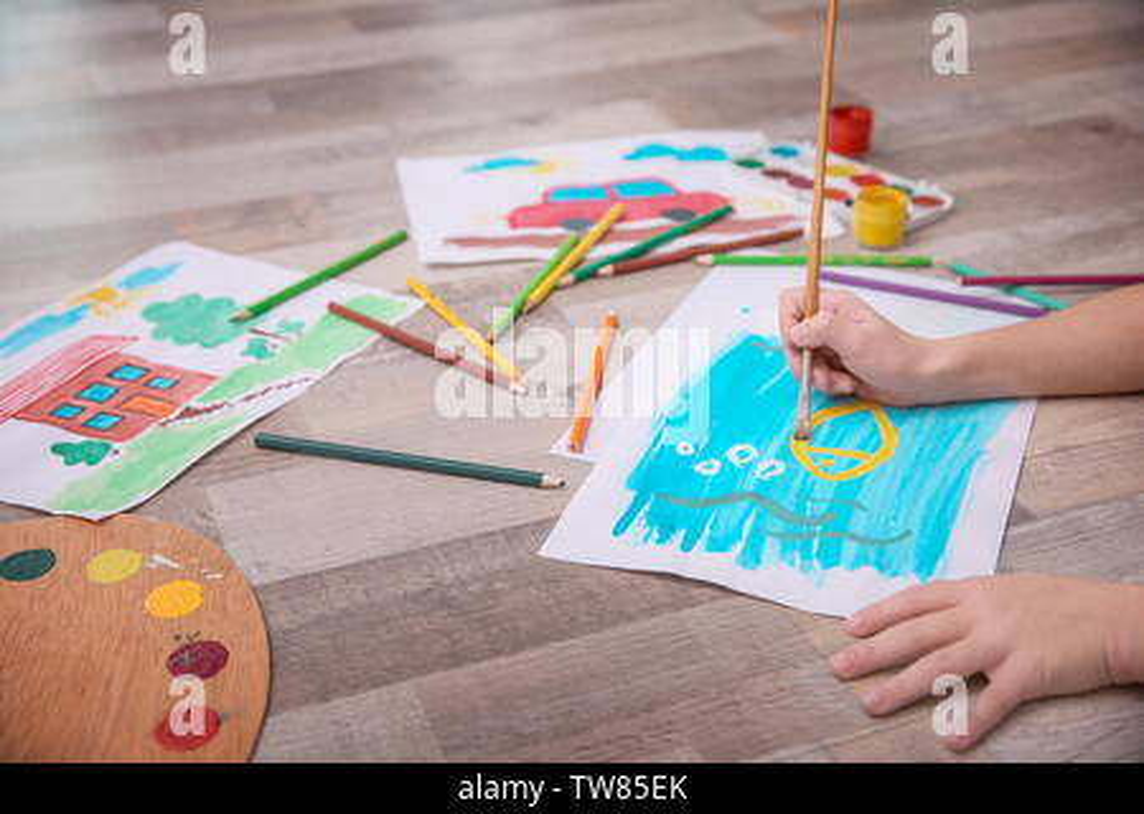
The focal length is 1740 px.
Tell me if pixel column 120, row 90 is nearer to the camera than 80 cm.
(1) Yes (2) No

(2)

